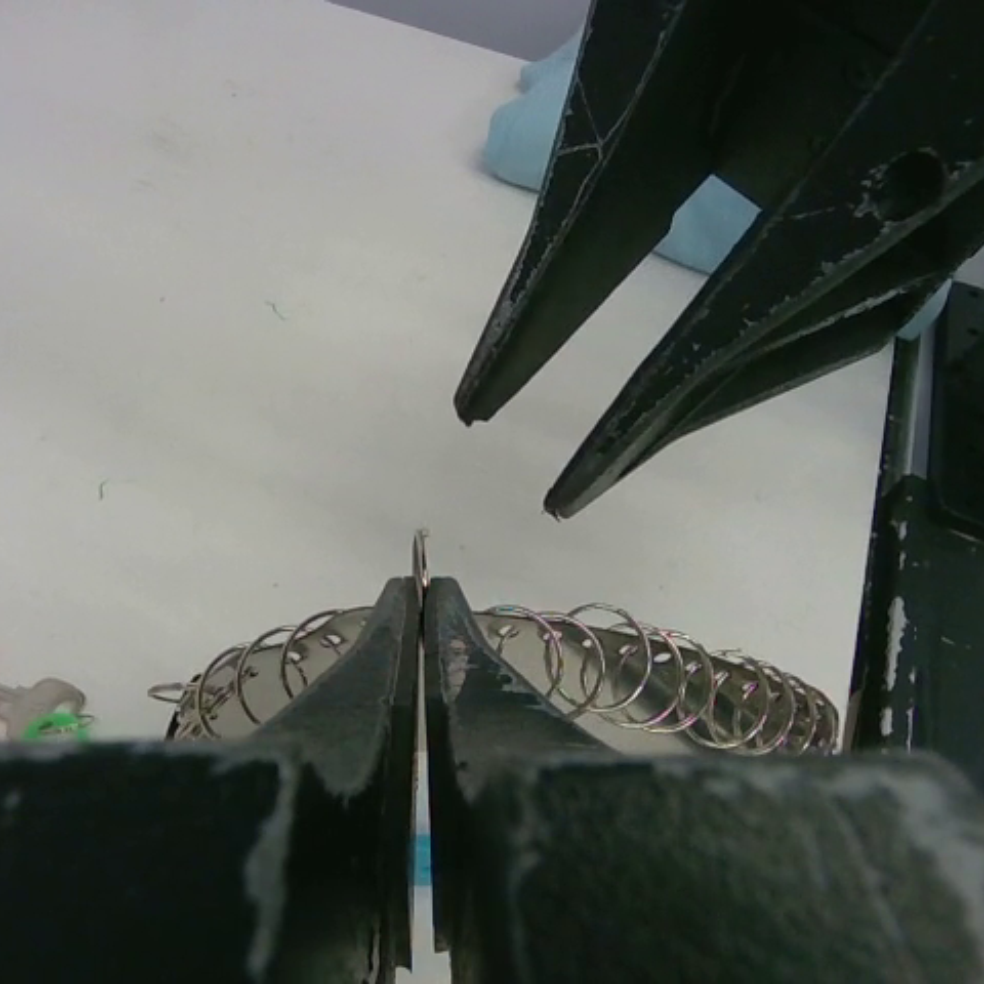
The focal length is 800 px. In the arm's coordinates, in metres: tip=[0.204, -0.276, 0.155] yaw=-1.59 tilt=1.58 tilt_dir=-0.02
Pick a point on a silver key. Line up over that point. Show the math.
Silver key: pixel (19, 706)
Spot straight below the gripper: (398, 837)
Offset right in the image ≈ -0.131 m
Offset up in the image ≈ 0.038 m
Image right, in the arm's axes = (cos(yaw), sin(yaw)) = (cos(-1.59), sin(-1.59)) = (-0.019, -1.000)
Image up, in the arm's axes = (-sin(yaw), cos(yaw)) = (1.000, -0.019)
Move = offset right * image right + offset up * image up = -0.131 * (-0.019, -1.000) + 0.038 * (1.000, -0.019) = (0.040, 0.130) m
Target = tip + move = (0.204, -0.276) + (0.040, 0.130) = (0.244, -0.146) m
Distance to move = sqrt(0.040^2 + 0.130^2) = 0.136 m
Lined up to begin with (within 0.02 m)? 0.136 >= 0.02, so no
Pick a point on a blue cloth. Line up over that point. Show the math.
Blue cloth: pixel (716, 216)
Spot straight below the gripper: (398, 837)
Offset right in the image ≈ 0.172 m
Offset up in the image ≈ 0.325 m
Image right, in the arm's axes = (cos(yaw), sin(yaw)) = (cos(-1.59), sin(-1.59)) = (-0.019, -1.000)
Image up, in the arm's axes = (-sin(yaw), cos(yaw)) = (1.000, -0.019)
Move = offset right * image right + offset up * image up = 0.172 * (-0.019, -1.000) + 0.325 * (1.000, -0.019) = (0.322, -0.178) m
Target = tip + move = (0.204, -0.276) + (0.322, -0.178) = (0.526, -0.454) m
Distance to move = sqrt(0.322^2 + (-0.178)^2) = 0.368 m
Lined up to begin with (within 0.02 m)? 0.368 >= 0.02, so no
